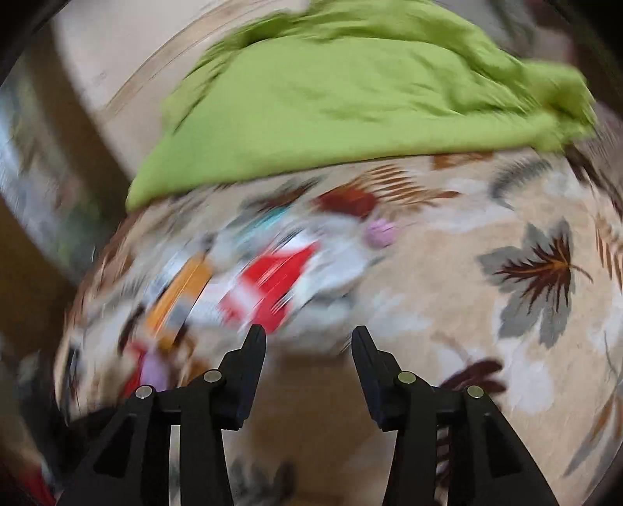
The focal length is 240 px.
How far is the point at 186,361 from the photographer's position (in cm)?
21.5

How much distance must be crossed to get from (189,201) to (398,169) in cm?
45.2

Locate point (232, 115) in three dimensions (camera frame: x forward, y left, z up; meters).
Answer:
(0.426, 0.164, 0.334)

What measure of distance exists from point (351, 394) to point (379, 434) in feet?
0.125

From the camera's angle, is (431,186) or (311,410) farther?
(431,186)

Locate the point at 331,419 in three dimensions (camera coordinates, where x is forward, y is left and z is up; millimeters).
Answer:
(143, -17, -106)

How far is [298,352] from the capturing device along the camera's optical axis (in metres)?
0.191

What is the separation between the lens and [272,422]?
153 millimetres

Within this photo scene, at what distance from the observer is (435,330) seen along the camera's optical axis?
0.163 meters

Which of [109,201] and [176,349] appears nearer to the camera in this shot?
[176,349]

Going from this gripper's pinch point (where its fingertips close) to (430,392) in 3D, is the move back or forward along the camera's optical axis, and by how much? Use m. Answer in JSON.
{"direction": "back", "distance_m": 0.064}

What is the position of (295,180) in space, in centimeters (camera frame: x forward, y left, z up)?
(39.9, 2.2, 15.6)

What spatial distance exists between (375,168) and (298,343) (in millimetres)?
291

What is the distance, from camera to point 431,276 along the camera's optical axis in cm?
19.4

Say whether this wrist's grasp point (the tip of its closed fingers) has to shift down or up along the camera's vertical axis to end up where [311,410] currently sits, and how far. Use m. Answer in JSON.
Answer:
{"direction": "down", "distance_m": 0.066}

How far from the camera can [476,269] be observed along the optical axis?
0.588ft

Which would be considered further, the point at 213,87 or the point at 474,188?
the point at 213,87

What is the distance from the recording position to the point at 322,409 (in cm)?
15.1

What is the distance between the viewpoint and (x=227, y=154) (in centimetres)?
44.1

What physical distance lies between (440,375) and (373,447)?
0.069 metres

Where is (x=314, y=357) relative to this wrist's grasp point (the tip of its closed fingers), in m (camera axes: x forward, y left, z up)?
(0.054, -0.004, -0.035)

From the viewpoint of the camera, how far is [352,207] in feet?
0.883

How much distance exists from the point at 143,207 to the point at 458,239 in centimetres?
82.6

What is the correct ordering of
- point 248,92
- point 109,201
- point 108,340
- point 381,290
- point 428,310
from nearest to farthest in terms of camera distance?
point 428,310 < point 381,290 < point 108,340 < point 248,92 < point 109,201

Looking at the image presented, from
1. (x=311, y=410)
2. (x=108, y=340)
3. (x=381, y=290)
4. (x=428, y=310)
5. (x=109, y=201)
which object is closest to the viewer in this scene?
(x=311, y=410)

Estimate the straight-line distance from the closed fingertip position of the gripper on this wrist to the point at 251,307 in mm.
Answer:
54

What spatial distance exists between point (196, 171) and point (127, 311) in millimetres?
343
